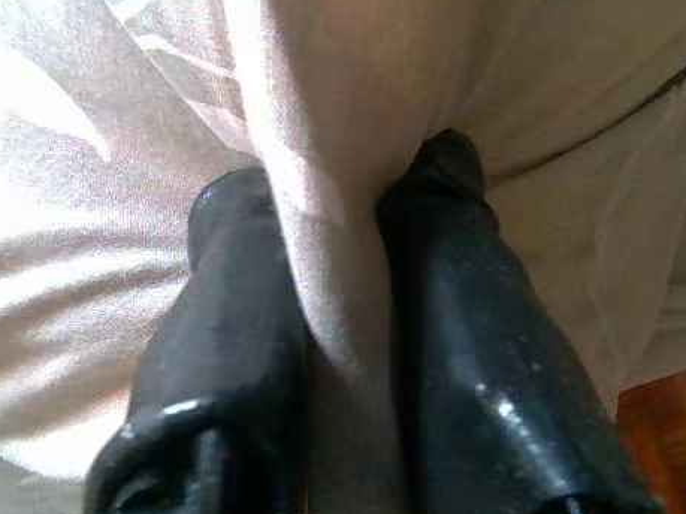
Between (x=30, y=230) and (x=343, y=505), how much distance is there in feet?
0.225

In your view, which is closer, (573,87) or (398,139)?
(398,139)

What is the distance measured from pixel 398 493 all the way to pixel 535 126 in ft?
0.216

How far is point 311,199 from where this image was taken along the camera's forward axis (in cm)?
5.9

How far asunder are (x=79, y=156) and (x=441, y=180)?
57mm

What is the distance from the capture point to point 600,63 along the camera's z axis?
9.8 centimetres

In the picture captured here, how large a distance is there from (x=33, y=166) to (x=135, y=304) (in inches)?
1.06

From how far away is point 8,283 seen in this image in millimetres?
101

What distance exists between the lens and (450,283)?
58 millimetres

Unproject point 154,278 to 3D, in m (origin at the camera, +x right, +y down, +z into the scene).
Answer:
(-0.031, 0.004, 0.098)

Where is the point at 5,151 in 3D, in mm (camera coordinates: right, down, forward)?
(-54, -17, 96)

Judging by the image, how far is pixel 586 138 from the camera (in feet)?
0.367

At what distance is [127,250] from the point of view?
9.7 centimetres

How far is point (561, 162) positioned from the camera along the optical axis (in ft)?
0.365

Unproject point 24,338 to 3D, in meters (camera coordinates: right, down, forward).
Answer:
(-0.056, 0.014, 0.104)

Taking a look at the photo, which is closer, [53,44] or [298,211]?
[298,211]

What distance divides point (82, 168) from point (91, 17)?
2.2 centimetres

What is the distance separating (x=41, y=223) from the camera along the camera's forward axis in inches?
3.81

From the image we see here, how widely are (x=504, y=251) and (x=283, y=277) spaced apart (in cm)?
2.4

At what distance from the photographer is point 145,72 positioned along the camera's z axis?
86 mm

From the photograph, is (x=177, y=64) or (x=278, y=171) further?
(x=177, y=64)
